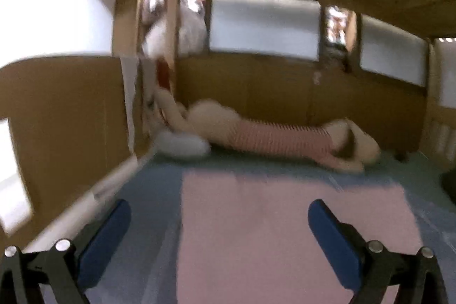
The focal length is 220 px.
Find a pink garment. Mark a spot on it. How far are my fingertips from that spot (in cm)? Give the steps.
Where the fingertips would meet: at (215, 195), depth ≈ 13.1 cm
Pink garment: at (312, 143), depth ≈ 97.6 cm
Forward = object depth - fingertip depth = 97.6 - 13.1 = 84.5 cm
Right of the fingertips ≈ 47.2 cm
Down from the fingertips ≈ -0.9 cm
Straight-line distance = sqrt(forward^2 + right^2 + down^2) = sqrt(84.5^2 + 47.2^2 + (-0.9)^2) = 96.8 cm
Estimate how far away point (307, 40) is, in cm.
117.5
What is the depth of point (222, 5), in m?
1.184
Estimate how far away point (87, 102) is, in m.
0.558
